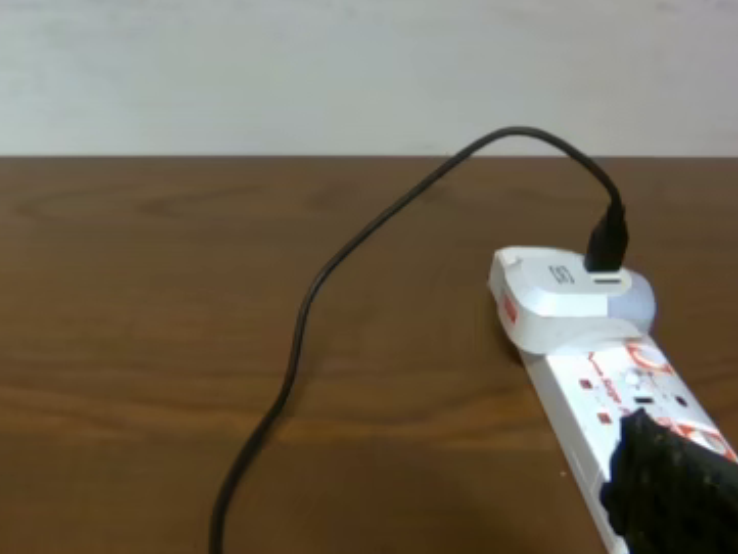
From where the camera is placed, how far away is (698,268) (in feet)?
1.580

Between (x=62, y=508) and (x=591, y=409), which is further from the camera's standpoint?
(x=591, y=409)

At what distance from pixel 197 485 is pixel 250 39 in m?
0.388

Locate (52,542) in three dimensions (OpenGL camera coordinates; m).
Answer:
(-0.131, -0.111, -0.260)

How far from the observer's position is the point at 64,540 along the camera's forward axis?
0.858ft

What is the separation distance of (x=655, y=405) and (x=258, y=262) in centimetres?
25.1

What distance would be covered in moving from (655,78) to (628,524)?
57.4 centimetres

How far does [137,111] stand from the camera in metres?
0.568

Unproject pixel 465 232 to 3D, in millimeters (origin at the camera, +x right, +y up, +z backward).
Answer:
(68, 34, -509)

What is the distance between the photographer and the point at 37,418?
31.6 cm

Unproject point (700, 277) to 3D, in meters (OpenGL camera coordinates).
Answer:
(0.212, 0.001, -0.474)

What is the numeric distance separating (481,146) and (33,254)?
38.3cm

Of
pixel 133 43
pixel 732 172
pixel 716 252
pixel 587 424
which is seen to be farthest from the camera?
pixel 732 172

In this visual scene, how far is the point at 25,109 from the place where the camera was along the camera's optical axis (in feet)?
1.828

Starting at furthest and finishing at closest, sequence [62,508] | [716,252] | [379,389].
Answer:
[716,252] → [379,389] → [62,508]

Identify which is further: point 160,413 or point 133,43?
point 133,43

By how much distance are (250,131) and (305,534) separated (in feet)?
1.310

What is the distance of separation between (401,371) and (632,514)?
279 millimetres

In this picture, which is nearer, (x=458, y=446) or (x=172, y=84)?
(x=458, y=446)

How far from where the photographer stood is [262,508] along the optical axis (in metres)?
0.287

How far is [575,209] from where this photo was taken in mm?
548

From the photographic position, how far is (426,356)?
1.256 ft

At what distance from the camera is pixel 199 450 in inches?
12.21
